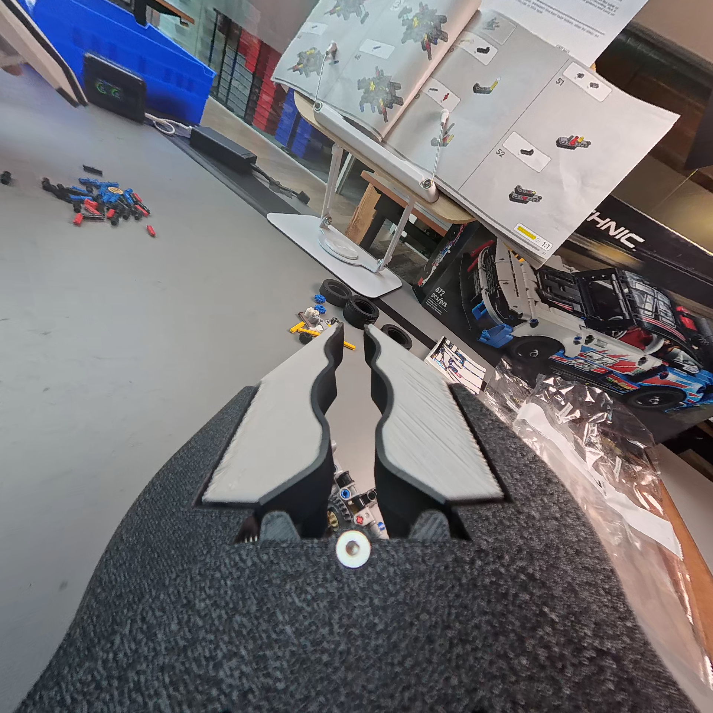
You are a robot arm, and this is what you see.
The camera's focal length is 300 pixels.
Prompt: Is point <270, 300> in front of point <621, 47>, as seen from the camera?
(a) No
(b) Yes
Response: (b)

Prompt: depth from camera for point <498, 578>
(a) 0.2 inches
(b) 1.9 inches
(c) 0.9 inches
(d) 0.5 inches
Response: (b)

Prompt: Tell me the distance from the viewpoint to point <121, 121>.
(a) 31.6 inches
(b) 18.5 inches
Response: (b)

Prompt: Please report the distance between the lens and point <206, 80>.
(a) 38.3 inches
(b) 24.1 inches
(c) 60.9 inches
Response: (b)

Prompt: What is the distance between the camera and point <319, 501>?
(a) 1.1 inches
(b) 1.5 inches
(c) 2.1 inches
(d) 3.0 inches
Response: (d)

